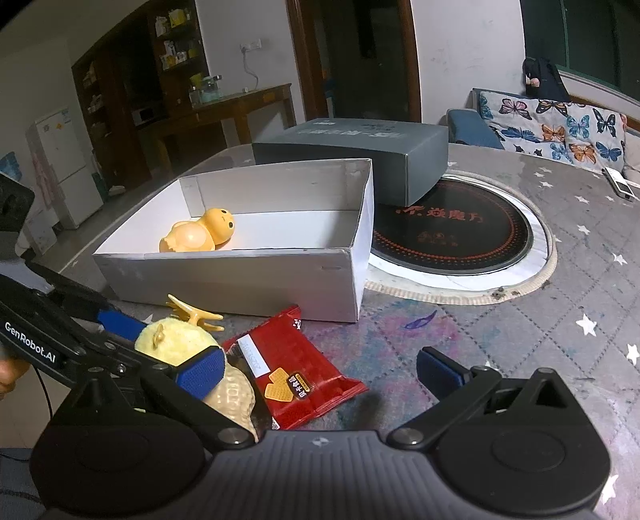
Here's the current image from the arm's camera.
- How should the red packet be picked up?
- Grip it gently by an edge so the contents don't get crushed.
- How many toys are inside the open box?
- There is one toy inside the open box.
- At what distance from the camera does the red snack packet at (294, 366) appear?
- 17.6 cm
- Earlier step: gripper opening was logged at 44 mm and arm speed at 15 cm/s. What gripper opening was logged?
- The logged gripper opening was 44 mm.
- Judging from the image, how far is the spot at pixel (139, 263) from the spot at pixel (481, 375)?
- 26.7 cm
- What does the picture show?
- A black gripper holds a pale yellow toy on a patterned table, near a red packet, an open box with an orange-yellow toy inside, a closed grey box and a round black hot plate, with a home interior behind.
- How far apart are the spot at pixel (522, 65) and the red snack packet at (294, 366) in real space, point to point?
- 230.9 cm
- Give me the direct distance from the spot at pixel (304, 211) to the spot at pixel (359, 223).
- 17.8 cm
